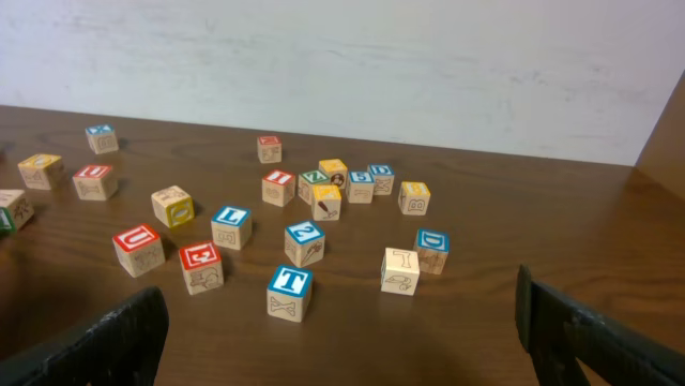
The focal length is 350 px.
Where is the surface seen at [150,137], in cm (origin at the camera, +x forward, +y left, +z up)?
(54.8, 30.0, 8.5)

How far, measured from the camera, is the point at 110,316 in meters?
0.072

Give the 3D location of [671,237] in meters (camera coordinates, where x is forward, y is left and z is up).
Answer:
(0.457, -0.442, -0.061)

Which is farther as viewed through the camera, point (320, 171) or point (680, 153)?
point (680, 153)

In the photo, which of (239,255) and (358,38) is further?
(358,38)

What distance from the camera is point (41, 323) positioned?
0.858 feet

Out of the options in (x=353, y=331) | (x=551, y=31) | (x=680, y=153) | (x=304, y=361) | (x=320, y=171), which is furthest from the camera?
(x=680, y=153)

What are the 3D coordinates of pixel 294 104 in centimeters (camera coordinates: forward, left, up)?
(59.6, 7.6, 14.9)

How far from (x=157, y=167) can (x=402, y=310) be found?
0.370 m

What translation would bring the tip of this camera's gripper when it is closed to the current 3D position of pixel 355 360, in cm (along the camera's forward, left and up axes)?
(16.9, -1.3, -9.4)

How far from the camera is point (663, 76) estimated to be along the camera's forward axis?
571mm

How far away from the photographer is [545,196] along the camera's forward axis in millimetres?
517

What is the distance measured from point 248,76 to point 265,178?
24.0 centimetres

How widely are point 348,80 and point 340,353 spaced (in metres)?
0.436

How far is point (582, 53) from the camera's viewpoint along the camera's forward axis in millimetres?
552

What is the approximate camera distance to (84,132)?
0.540 m

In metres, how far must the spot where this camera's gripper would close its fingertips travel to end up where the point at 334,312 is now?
0.216

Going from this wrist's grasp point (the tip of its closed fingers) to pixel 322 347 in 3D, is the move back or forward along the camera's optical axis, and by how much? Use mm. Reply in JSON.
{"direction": "forward", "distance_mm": 174}

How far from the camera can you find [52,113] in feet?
1.943

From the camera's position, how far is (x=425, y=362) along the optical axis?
26.8cm

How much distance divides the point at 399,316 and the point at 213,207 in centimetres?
24.3

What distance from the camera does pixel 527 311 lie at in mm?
92

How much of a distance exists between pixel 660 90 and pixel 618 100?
0.218ft

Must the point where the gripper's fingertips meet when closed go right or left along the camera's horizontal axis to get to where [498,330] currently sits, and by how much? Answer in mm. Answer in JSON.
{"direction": "right", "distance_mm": 139}

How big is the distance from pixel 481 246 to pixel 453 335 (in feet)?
0.457

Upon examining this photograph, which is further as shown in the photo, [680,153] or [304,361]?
[680,153]

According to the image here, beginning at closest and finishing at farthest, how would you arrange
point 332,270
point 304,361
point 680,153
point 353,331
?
point 304,361 < point 353,331 < point 332,270 < point 680,153
